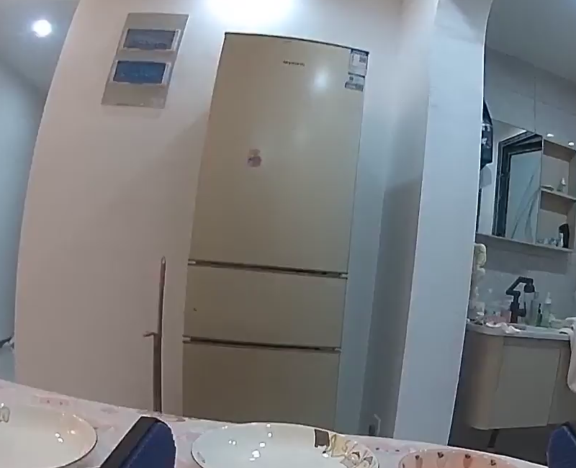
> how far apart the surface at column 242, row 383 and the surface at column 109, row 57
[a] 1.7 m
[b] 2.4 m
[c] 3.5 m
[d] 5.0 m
[a]
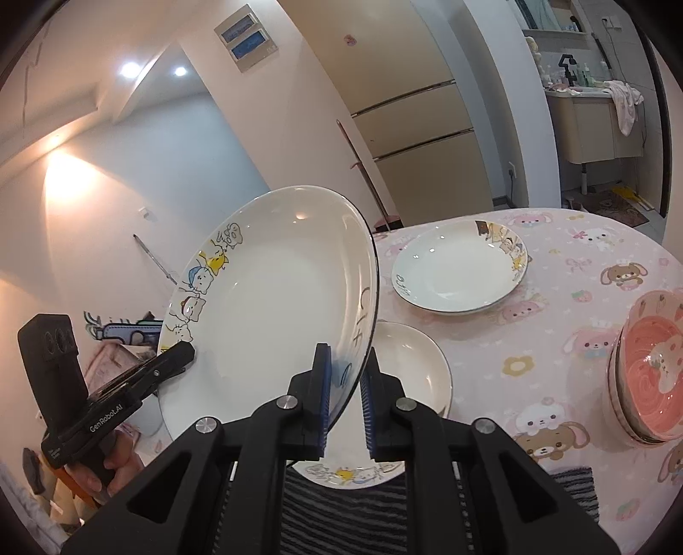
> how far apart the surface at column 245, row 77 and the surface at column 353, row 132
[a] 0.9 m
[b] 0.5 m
[a]
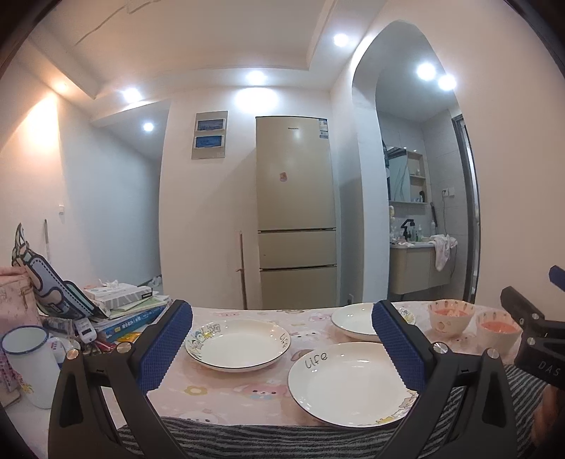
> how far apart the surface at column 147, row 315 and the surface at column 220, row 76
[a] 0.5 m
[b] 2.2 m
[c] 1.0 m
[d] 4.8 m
[b]
